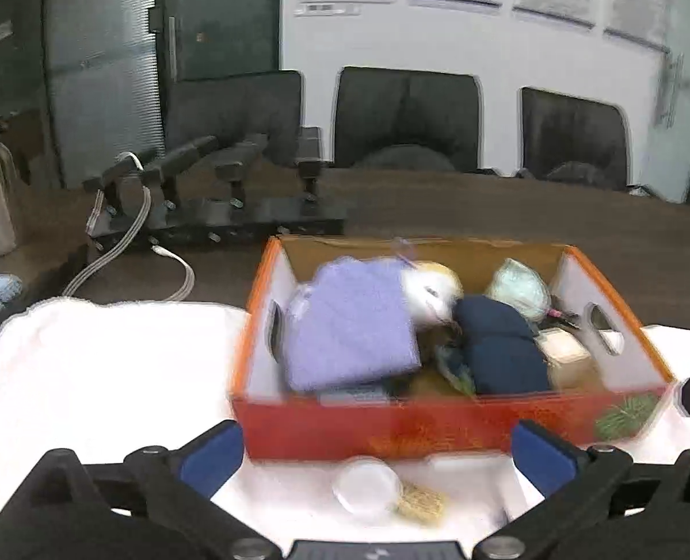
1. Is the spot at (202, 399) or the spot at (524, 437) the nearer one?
In the comparison between the spot at (202, 399) and the spot at (524, 437), the closer to the camera is the spot at (524, 437).
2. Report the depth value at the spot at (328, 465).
The distance between the camera and the spot at (328, 465) comes out to 0.281 m.
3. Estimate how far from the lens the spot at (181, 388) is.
The spot at (181, 388) lies at roughly 0.341 m from the camera.
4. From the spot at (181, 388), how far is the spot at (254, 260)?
Taking depth into account, the spot at (181, 388) and the spot at (254, 260) are 0.240 m apart.
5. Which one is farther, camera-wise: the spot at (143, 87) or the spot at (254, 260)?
Of the spot at (143, 87) and the spot at (254, 260), the camera is farther from the spot at (143, 87).
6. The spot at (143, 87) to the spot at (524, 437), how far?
The 3D distance between the spot at (143, 87) and the spot at (524, 437) comes to 3.257 m.
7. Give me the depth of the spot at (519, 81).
Along the camera's viewing axis, the spot at (519, 81) is 2.433 m out.
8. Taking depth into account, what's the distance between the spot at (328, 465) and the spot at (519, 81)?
The direct distance between the spot at (328, 465) and the spot at (519, 81) works out to 2.825 m.
